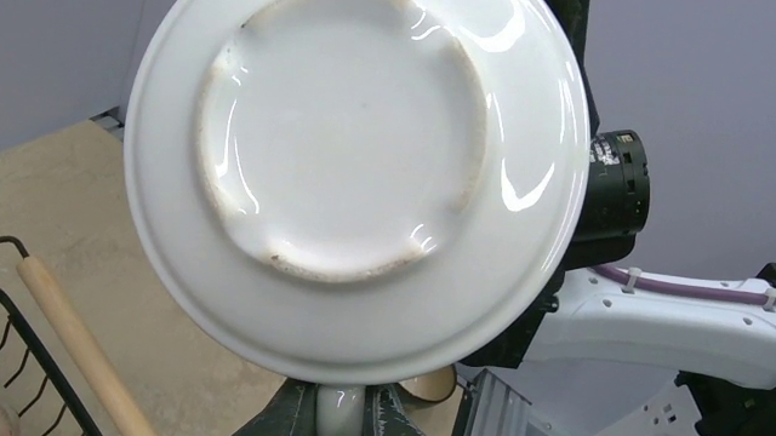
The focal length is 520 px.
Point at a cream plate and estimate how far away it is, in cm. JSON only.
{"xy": [358, 128], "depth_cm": 10.5}
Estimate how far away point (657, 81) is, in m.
0.567
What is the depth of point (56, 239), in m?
0.618
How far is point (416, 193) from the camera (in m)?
0.104
